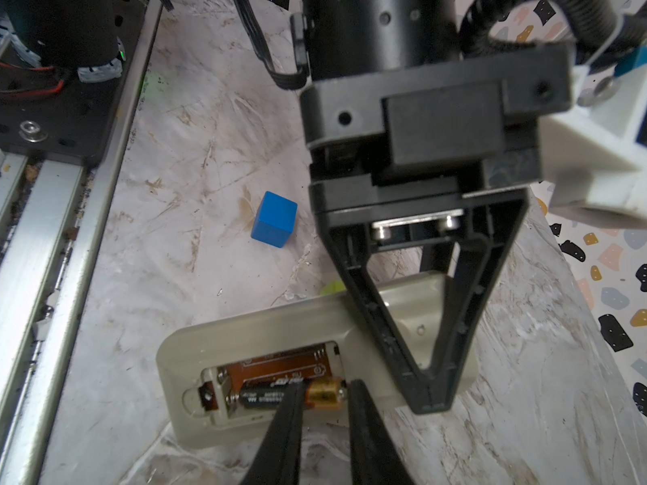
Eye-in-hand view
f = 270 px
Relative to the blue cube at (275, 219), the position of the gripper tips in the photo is lower.
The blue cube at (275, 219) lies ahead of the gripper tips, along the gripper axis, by 148 mm.
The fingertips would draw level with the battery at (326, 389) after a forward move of 8 mm.
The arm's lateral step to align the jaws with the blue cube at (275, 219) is 40 mm left.
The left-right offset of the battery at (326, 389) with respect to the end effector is 1 mm right.
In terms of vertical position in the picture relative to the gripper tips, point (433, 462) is further down.
